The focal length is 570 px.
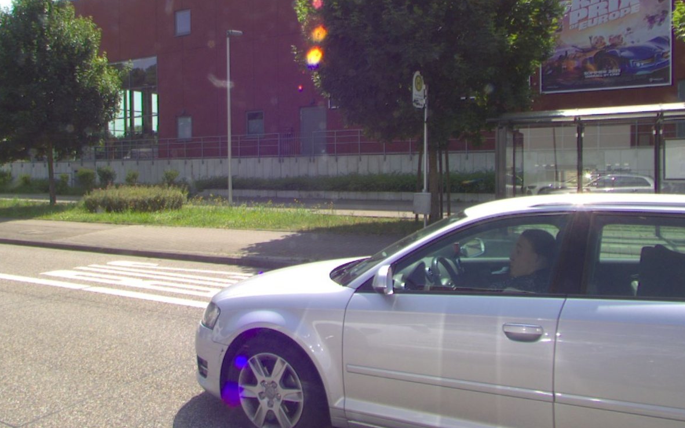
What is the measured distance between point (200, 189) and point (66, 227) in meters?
12.0

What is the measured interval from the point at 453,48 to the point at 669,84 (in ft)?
44.3

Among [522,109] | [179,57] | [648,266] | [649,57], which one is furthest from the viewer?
[179,57]

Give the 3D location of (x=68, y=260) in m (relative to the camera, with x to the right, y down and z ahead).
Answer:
(-5.23, 0.87, 10.41)

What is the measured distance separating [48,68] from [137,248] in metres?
11.3

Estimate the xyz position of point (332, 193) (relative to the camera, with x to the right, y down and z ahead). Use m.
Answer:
(-0.46, -0.88, 24.46)

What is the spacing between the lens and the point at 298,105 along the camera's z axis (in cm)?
2827

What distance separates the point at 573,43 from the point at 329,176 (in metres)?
11.0

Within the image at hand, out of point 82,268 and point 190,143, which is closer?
point 82,268

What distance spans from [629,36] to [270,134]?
52.6ft

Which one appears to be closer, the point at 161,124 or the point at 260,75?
the point at 260,75

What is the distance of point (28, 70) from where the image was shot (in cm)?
1874

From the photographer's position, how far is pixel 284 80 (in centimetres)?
2851

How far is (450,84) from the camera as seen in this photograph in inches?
513

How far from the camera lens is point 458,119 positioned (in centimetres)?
1264

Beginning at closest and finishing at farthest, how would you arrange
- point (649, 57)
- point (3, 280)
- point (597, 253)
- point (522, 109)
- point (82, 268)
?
point (597, 253)
point (3, 280)
point (82, 268)
point (522, 109)
point (649, 57)

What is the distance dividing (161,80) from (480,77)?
966 inches

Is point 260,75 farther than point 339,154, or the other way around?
point 260,75

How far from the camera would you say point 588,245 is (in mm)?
2786

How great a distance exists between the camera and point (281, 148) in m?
28.8

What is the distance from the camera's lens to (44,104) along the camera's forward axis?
65.4 feet

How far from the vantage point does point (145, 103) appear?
46.9 meters

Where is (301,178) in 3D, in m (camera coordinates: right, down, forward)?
(-1.91, -1.55, 25.97)
